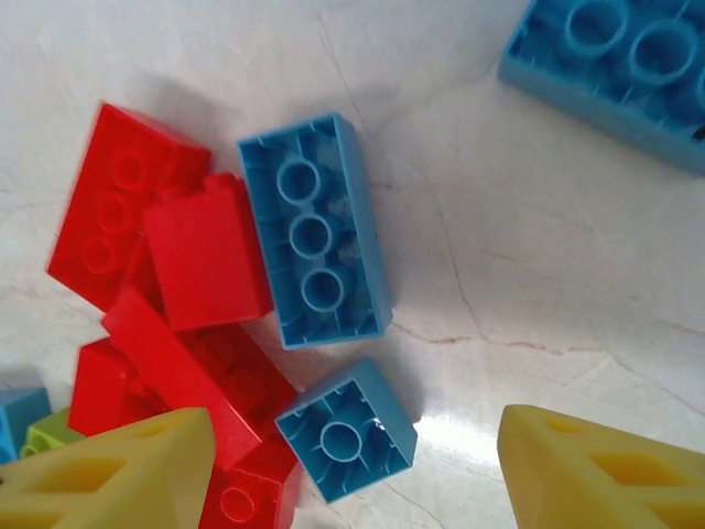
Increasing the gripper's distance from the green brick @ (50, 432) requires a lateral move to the right.
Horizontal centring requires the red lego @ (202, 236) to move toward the right.
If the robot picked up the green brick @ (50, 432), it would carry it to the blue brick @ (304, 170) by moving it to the right in the frame.
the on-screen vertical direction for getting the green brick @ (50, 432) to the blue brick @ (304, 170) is up
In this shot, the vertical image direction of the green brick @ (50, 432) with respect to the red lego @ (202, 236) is down.
